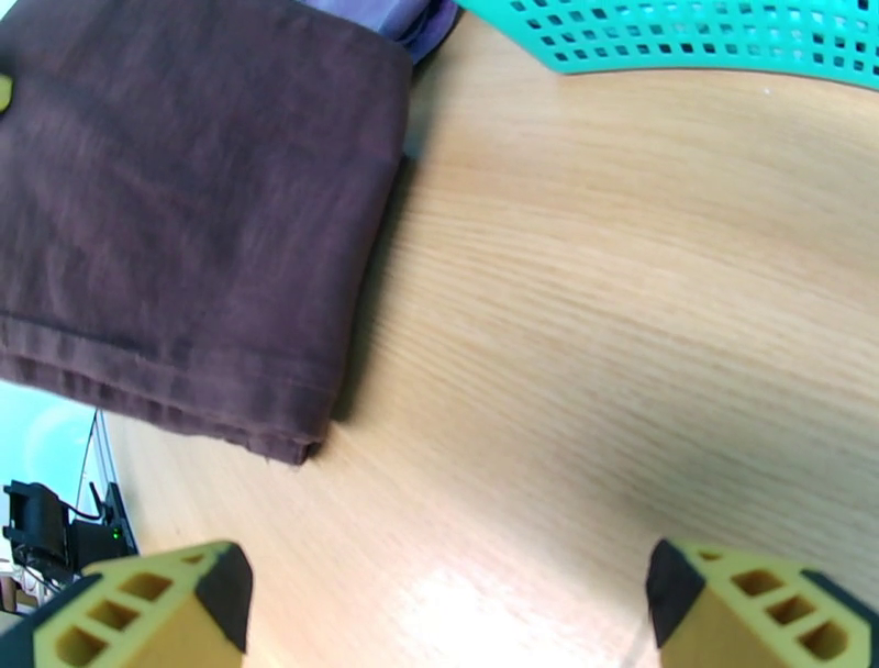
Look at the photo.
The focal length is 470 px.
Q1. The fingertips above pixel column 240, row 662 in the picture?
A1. yes

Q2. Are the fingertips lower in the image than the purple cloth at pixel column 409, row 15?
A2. yes

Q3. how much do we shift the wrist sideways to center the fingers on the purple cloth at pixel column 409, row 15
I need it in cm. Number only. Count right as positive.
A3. -3.1

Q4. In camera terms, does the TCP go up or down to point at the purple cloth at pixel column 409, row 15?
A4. up

